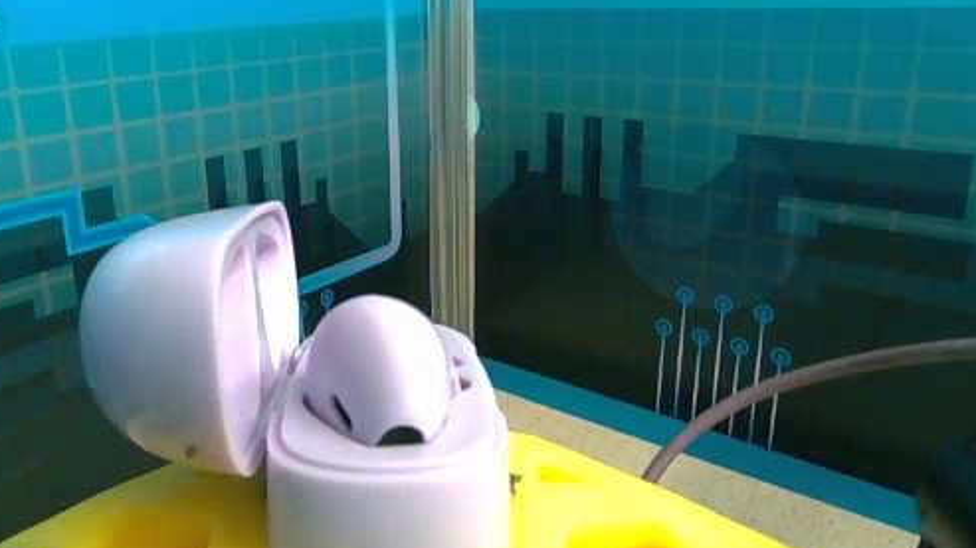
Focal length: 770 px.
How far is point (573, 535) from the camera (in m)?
0.066
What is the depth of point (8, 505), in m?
0.565
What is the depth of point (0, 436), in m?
0.555
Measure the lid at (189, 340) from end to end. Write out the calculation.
Physical size ≈ 2.1 cm
Opposite edges: (189, 216), (189, 463)
Apparent size = 463 - 216 = 247 px
